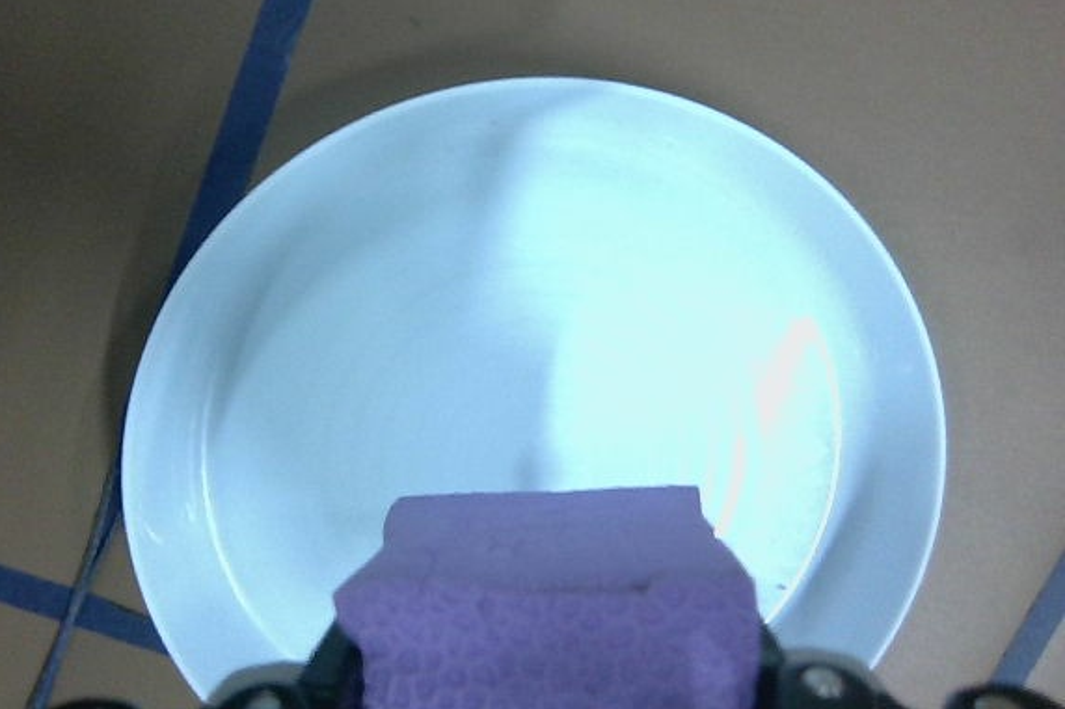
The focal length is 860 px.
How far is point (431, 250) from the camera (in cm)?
21.1
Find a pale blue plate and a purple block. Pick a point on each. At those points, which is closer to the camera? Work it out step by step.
Pale blue plate: at (525, 332), depth ≈ 21.7 cm
Purple block: at (544, 631), depth ≈ 12.0 cm
Depths: 12.0 < 21.7
Closer: purple block
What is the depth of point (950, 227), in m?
0.222
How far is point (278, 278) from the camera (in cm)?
20.8
